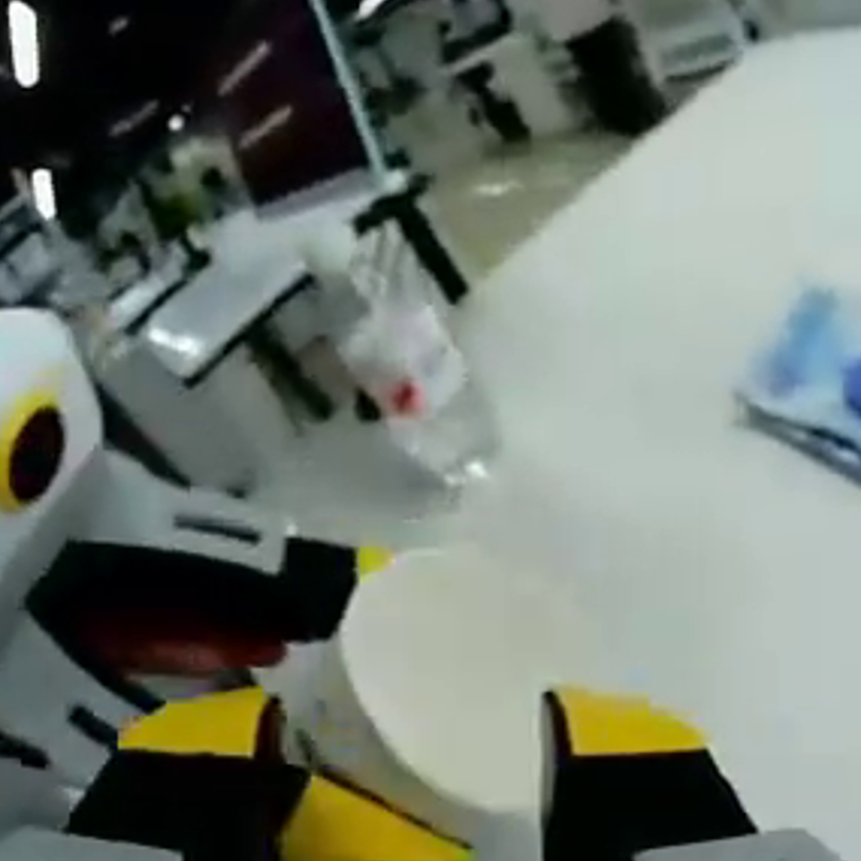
Give your best guess for how wide the bottle is.
A) 86 millimeters B) 59 millimeters C) 126 millimeters

B

For the log: distance between the blue-pad packet located at [820, 364] and the bottle located at [397, 348]?
A) 434 millimeters B) 232 millimeters

B

What depth does the camera see the bottle at?
A) 347 millimeters B) 202 millimeters

A

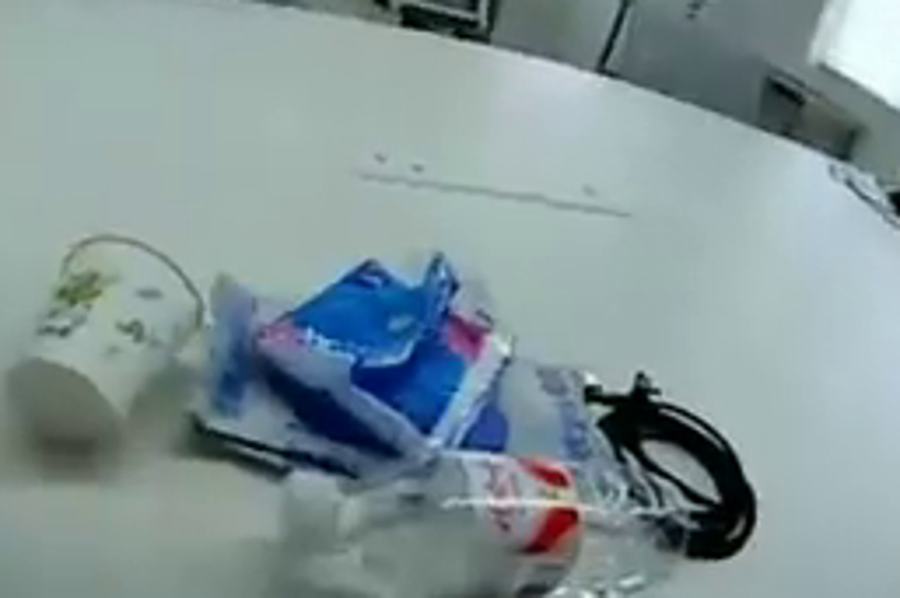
Give your best guess for how wide the paper cup is.
A) 107 millimeters B) 54 millimeters

B

For the log: distance between the paper cup located at [124, 312] and the bottle located at [467, 526]?
A) 161 millimeters B) 85 millimeters C) 306 millimeters

A

What depth does the camera see the paper cup at?
A) 168 millimeters B) 297 millimeters

B

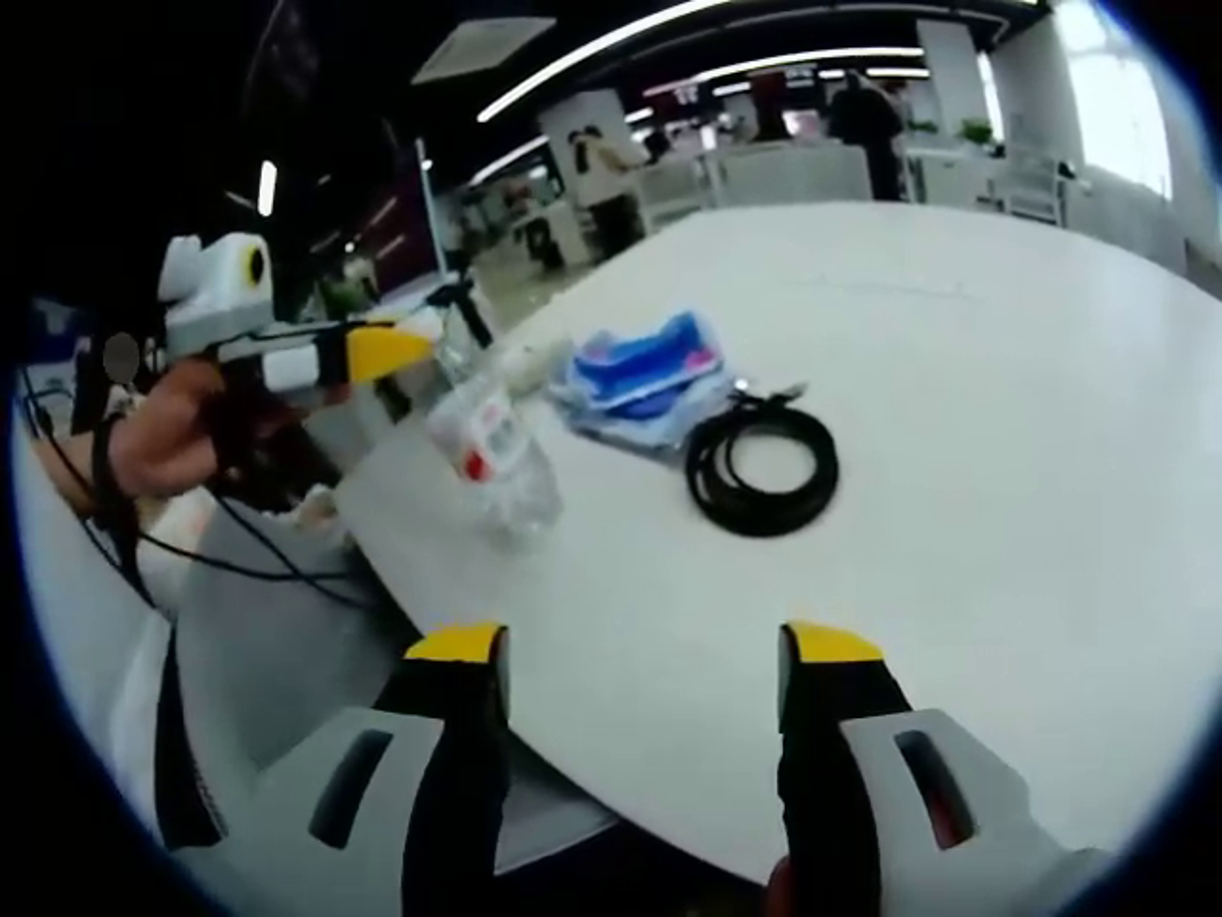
What depth does the camera see the bottle located at [478, 428] at?
A) 82 millimeters B) 411 millimeters C) 141 millimeters D) 241 millimeters

D

